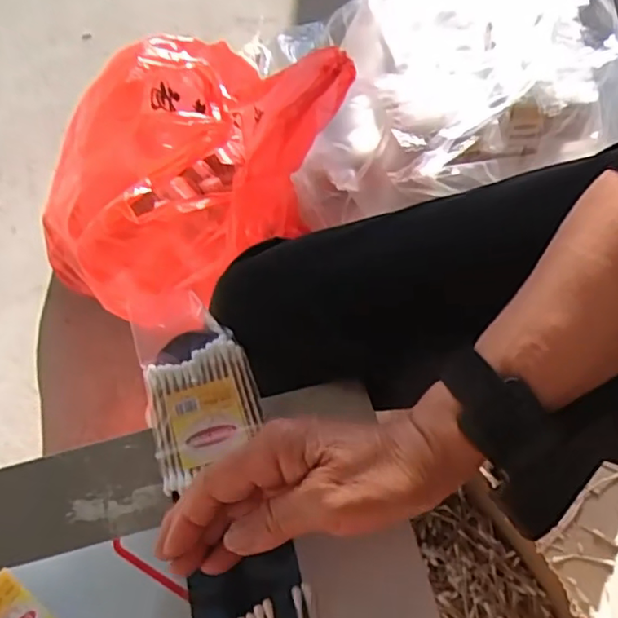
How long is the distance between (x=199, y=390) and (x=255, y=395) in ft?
0.110

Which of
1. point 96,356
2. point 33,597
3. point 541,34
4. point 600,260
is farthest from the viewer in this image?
point 96,356

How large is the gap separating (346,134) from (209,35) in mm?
463

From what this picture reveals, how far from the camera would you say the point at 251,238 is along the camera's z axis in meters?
0.713

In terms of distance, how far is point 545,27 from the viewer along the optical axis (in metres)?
0.741

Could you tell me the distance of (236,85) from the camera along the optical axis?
793 mm

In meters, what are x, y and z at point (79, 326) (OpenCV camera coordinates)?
(-0.342, 0.026, 0.895)

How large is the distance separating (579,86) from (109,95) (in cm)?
58.5

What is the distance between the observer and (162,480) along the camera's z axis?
344 millimetres

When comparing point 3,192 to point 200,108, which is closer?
point 200,108

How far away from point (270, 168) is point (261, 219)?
8.8 cm

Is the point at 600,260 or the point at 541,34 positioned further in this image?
the point at 541,34

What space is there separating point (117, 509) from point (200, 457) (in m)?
0.055

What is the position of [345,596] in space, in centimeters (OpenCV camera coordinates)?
(1.9, 15.2, 31.7)

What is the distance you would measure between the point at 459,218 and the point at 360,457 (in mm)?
160

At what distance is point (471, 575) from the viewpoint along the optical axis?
0.648m

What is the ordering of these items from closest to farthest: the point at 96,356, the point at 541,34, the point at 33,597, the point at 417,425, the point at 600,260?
the point at 600,260 < the point at 417,425 < the point at 33,597 < the point at 541,34 < the point at 96,356

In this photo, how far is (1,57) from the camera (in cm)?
113.9

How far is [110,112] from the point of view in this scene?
73.5 cm

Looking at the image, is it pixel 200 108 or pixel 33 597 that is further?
pixel 200 108

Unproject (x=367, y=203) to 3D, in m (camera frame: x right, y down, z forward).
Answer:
(0.079, -0.142, 0.810)

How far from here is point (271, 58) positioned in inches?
35.90

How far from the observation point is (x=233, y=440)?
343 millimetres
